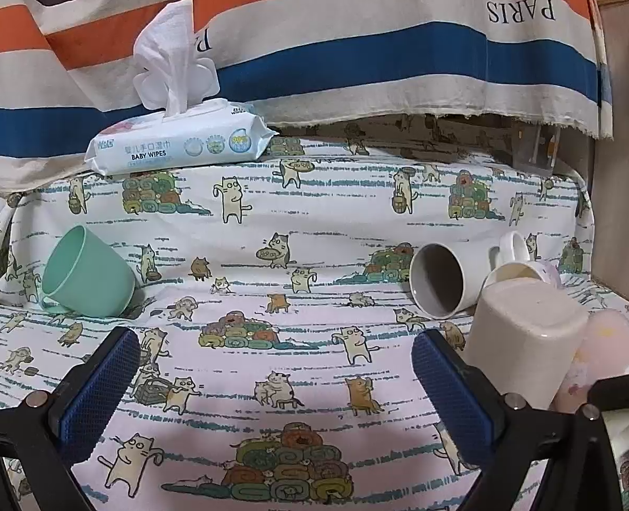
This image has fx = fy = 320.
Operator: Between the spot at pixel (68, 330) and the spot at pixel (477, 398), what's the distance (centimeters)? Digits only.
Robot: 36.0
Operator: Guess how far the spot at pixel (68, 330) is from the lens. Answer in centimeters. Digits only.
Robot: 26.4
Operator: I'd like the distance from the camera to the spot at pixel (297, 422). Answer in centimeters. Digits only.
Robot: 20.2
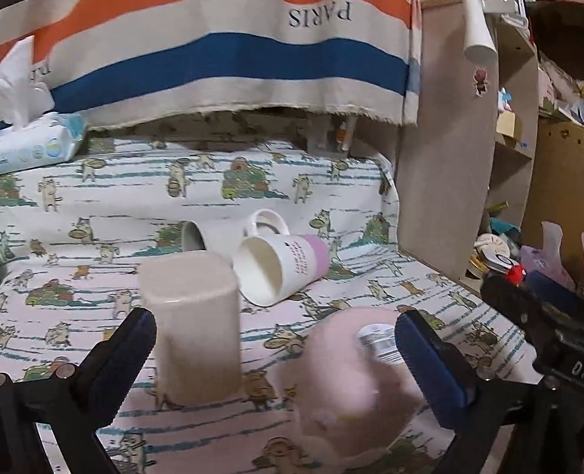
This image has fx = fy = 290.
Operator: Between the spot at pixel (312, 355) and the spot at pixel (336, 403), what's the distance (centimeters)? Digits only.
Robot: 3.1
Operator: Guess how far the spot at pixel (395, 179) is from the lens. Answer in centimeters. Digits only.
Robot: 53.4
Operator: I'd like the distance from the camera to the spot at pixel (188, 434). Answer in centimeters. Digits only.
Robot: 15.5
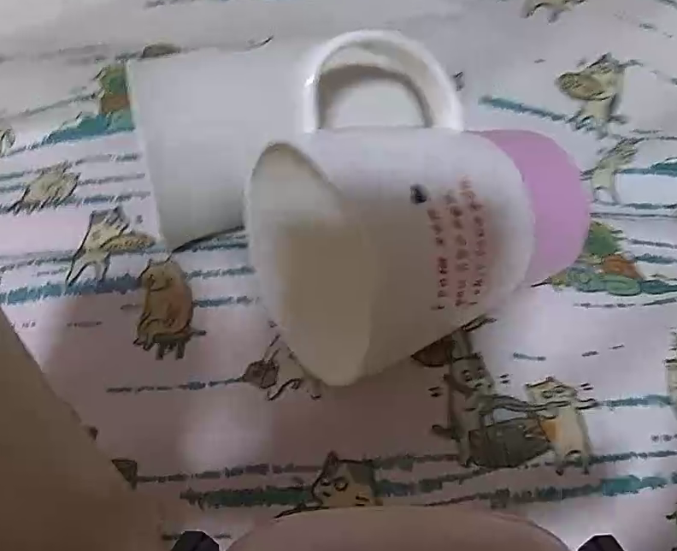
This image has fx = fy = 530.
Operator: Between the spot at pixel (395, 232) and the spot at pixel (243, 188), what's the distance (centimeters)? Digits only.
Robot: 7.2
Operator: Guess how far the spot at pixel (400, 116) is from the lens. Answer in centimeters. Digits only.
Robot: 18.3
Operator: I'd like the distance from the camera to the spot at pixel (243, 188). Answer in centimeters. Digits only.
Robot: 18.3
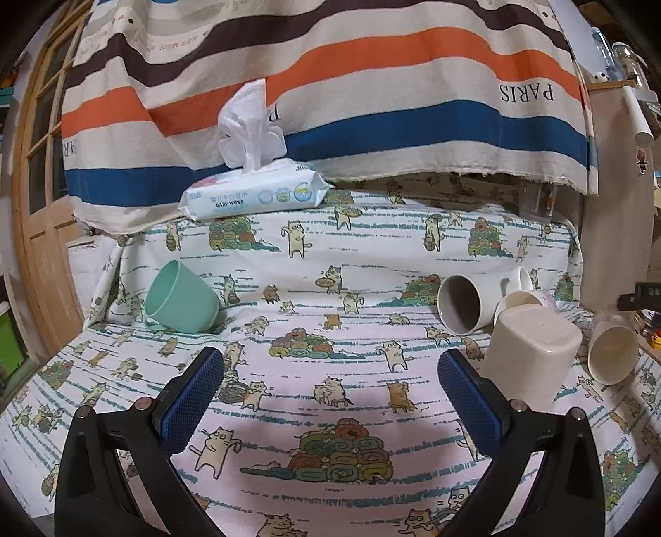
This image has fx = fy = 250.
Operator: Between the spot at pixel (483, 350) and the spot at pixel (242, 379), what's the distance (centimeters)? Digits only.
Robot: 28.1
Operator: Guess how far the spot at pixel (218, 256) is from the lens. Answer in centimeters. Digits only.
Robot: 35.4
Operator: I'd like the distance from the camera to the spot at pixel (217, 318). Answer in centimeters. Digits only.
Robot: 35.4
